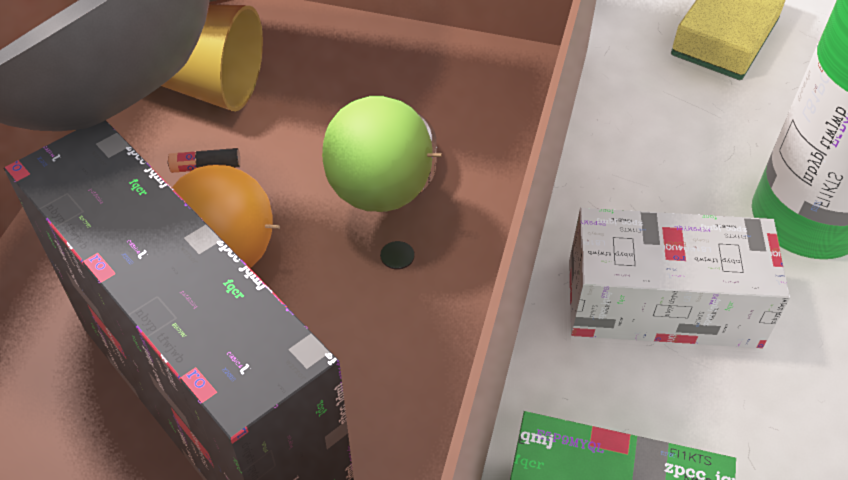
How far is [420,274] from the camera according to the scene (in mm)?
696

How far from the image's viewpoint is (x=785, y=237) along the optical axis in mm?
709

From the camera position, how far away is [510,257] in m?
0.432

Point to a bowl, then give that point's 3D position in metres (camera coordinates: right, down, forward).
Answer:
[95,61], at (-0.171, -0.093, 0.489)

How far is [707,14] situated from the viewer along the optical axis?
83.9 centimetres

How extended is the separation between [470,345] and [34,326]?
30.8 cm

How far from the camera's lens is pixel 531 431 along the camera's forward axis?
21.16 inches

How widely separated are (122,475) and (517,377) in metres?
0.265

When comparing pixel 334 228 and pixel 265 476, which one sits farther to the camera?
pixel 334 228

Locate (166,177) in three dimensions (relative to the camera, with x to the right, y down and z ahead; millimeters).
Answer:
(-206, -50, 754)

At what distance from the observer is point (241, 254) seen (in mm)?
649

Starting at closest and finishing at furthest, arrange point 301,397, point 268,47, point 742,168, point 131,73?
point 301,397 → point 131,73 → point 742,168 → point 268,47

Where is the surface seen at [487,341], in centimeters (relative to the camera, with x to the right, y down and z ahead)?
(2.7, 4.4, 40.4)

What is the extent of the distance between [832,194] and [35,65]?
0.518 metres

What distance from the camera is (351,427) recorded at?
0.618 m

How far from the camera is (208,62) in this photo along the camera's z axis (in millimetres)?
741

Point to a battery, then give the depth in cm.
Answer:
(203, 159), 67.8 cm

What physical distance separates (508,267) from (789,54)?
55.1 centimetres

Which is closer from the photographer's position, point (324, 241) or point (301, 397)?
point (301, 397)
